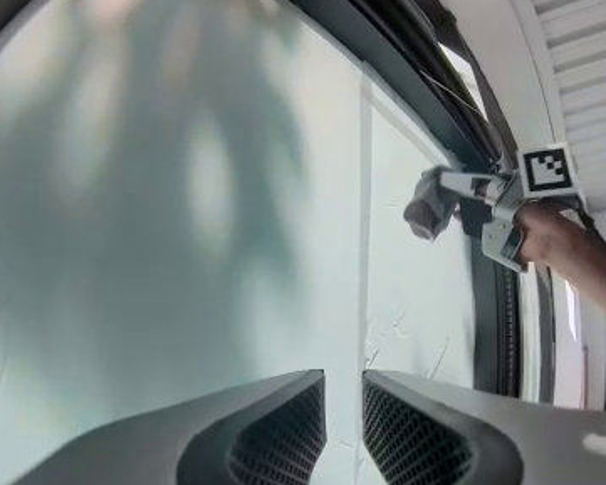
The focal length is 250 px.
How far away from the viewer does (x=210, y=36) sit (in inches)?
8.32

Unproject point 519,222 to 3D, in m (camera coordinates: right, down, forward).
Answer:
(0.260, -0.026, 0.241)

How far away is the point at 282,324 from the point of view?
213 mm

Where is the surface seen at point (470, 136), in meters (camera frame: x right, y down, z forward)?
(0.362, -0.237, 0.459)

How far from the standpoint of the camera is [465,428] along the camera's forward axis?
0.168 feet

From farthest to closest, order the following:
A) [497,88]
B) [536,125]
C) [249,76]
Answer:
[536,125] > [497,88] > [249,76]

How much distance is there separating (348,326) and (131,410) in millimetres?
204

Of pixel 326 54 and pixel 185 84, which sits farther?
pixel 326 54

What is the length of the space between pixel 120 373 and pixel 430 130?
634 mm

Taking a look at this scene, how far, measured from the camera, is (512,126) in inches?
52.77

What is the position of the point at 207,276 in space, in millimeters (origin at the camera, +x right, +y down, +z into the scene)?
(-71, 25, 185)

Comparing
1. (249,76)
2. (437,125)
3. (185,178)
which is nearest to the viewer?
(185,178)

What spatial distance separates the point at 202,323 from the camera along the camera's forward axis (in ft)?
0.578

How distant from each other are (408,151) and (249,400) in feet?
1.465

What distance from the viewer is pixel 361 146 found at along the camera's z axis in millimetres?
325

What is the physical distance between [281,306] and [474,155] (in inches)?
23.67

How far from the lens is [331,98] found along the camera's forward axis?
305mm

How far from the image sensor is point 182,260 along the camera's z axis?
0.577ft

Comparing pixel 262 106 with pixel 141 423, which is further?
pixel 262 106

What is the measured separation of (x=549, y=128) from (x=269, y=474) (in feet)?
7.660

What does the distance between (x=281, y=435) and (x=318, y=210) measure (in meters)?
0.211

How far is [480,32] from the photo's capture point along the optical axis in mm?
834

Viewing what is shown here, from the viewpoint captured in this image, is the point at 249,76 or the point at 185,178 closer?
the point at 185,178
